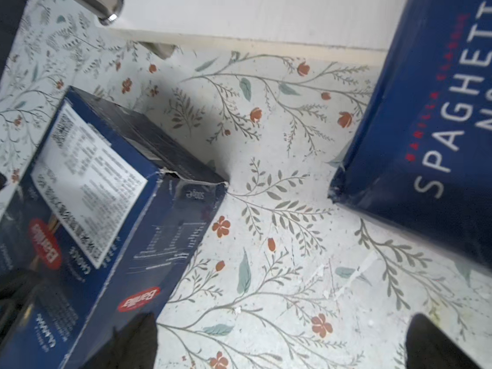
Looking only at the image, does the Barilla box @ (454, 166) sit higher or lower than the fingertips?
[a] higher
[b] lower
a
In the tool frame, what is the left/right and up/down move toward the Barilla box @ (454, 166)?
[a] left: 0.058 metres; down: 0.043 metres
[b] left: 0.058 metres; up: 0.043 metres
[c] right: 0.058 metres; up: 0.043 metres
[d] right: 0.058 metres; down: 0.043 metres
c
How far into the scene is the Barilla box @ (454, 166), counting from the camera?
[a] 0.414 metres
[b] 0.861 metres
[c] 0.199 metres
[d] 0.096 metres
d
